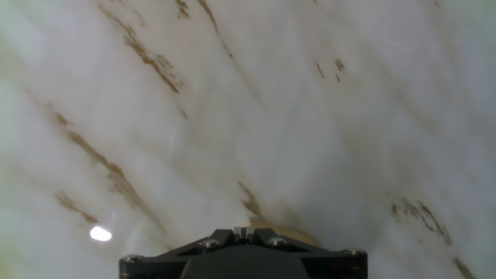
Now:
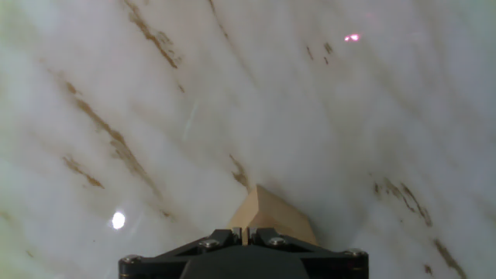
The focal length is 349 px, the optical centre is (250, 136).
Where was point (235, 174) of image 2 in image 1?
[245, 202]
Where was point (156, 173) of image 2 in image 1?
[160, 206]
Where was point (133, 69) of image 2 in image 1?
[130, 96]
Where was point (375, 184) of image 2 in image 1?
[393, 204]
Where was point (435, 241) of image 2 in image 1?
[455, 259]
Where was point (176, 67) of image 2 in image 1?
[177, 91]
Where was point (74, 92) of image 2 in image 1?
[65, 124]
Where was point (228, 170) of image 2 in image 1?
[237, 198]
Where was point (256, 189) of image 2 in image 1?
[268, 217]
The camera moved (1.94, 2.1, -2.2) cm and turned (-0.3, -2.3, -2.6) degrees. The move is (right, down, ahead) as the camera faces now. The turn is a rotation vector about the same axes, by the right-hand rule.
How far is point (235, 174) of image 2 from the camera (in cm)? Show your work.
In image 1: (245, 202)
Lens distortion: small
Corrected for the turn = (245, 202) rotated by (0.3, 2.3, 2.6) degrees = (256, 200)
Shift in y = 200 - 174 = 26 px
Pixels from centre = 200 - 136 = 64 px
Depth = (focal length × move down - pixels from centre × move ahead) / shift = (349 × 2.1 - 64 × (-2.2)) / 26 = (732.9 - (-140.8)) / 26 = 873.7 / 26 = 33.6 cm
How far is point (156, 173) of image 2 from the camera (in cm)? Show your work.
In image 1: (160, 206)
Lens distortion: small
Corrected for the turn = (160, 206) rotated by (0.3, 2.3, 2.6) degrees = (172, 200)
Shift in y = 200 - 173 = 27 px
Pixels from centre = 200 - 136 = 64 px
Depth = (focal length × move down - pixels from centre × move ahead) / shift = (349 × 2.1 - 64 × (-2.2)) / 27 = (732.9 - (-140.8)) / 27 = 873.7 / 27 = 32.4 cm
